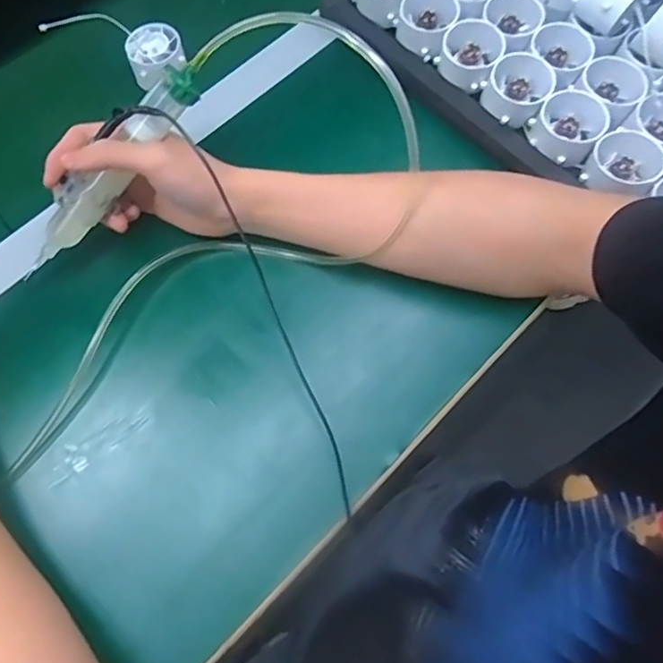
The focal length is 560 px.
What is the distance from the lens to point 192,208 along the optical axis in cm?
38.9

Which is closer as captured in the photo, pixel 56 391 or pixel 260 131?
pixel 56 391

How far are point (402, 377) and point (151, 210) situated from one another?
235 millimetres

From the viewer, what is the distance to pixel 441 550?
0.513 metres

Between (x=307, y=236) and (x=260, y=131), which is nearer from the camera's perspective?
(x=307, y=236)

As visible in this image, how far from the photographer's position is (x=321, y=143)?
45.3cm

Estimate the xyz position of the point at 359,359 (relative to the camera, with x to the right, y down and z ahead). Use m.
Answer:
(0.019, 0.019, 0.419)

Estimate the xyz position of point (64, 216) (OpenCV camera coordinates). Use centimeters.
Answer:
(-18.9, -8.2, 37.3)

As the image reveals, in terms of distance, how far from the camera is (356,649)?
0.509 meters

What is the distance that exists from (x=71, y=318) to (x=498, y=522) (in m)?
0.363

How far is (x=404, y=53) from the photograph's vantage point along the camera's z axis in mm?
477

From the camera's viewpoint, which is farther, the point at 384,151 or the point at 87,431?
the point at 384,151

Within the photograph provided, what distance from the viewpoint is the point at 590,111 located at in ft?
1.459

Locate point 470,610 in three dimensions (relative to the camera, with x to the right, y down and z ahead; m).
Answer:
(0.092, 0.188, 0.412)

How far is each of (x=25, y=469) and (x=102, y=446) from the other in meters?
0.052

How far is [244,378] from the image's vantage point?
418mm

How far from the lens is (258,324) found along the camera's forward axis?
1.383ft

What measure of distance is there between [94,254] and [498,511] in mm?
378

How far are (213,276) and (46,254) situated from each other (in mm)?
123

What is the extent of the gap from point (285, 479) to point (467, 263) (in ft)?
0.659

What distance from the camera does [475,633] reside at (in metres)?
0.389
